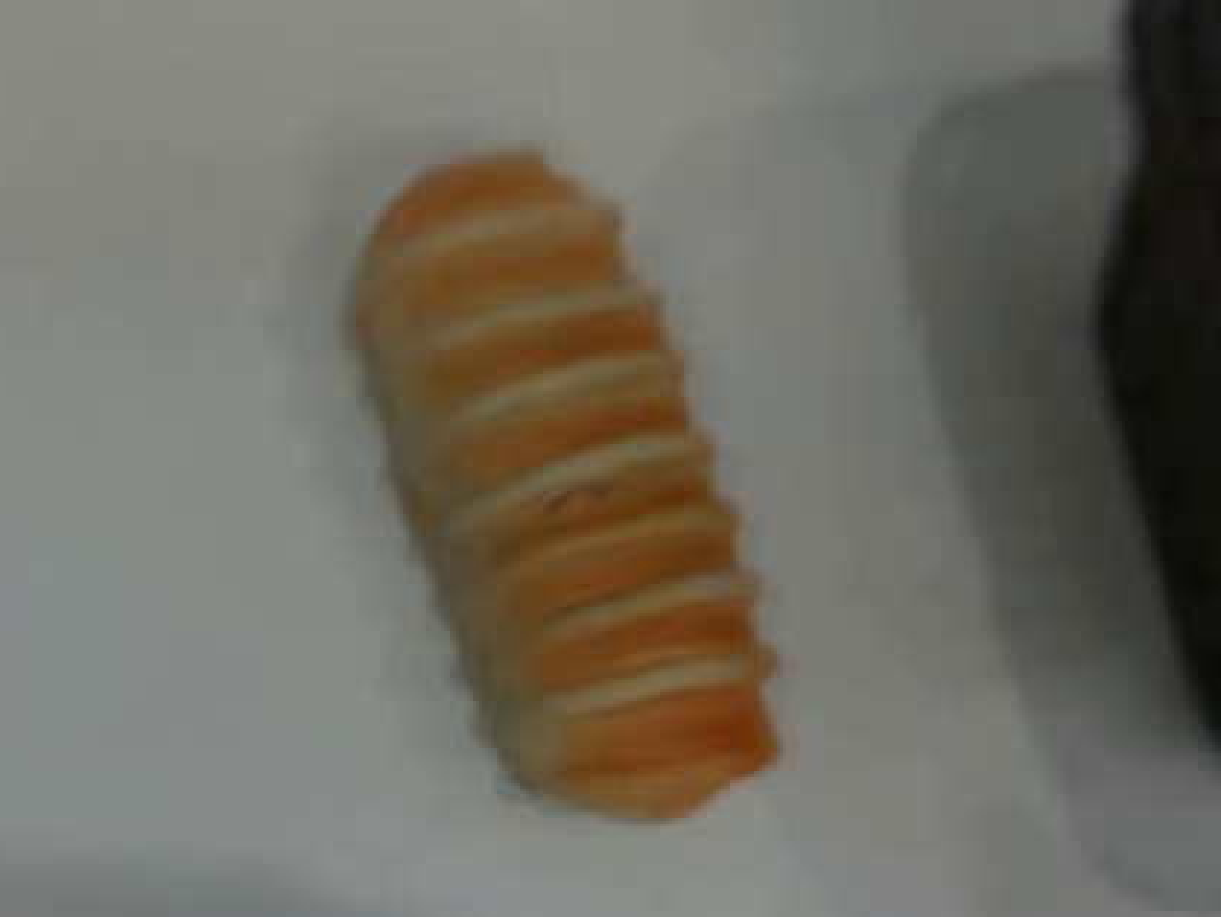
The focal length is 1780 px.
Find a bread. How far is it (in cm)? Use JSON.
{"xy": [547, 451], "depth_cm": 36.4}
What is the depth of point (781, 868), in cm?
39.8
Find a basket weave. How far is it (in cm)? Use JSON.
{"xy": [1196, 290], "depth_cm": 34.4}
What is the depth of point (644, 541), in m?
0.363
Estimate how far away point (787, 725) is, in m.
0.404
